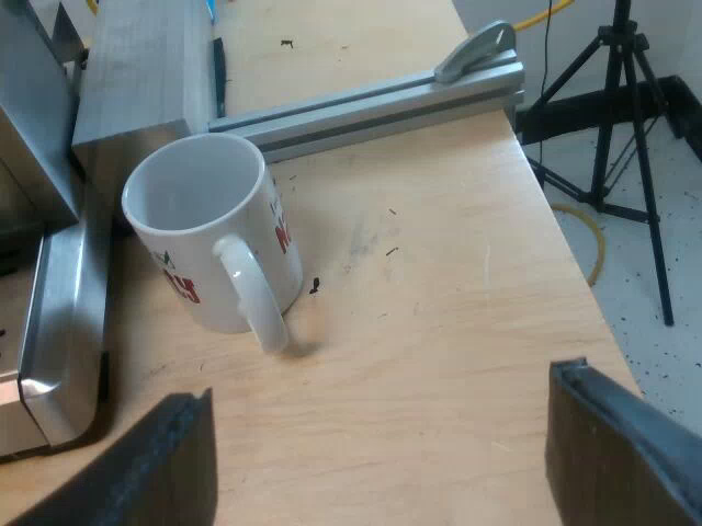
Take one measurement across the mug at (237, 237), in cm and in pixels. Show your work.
Physical size: about 7.6 cm
Edges: (169, 282), (281, 210)
Apparent size = sqrt((281 - 169)^2 + (282 - 210)^2) = 133 px
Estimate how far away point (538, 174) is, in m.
1.349
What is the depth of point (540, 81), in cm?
141.8
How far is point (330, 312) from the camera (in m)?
0.415
